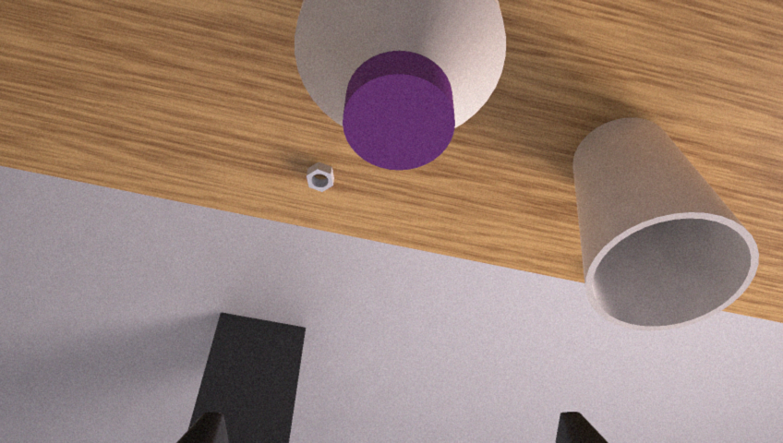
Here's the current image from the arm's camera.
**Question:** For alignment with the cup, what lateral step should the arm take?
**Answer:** 130 millimeters to the right

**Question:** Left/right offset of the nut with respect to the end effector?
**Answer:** 39 millimeters to the left

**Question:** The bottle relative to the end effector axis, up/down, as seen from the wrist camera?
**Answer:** 58 millimeters up

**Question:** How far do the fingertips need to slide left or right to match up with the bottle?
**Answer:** 2 millimeters to the right

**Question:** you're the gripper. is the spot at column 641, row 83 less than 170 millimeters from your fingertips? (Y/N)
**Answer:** N

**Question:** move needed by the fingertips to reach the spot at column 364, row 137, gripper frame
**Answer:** 7 millimeters to the left / 39 millimeters up / 66 millimeters forward

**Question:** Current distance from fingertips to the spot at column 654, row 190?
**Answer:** 178 millimeters

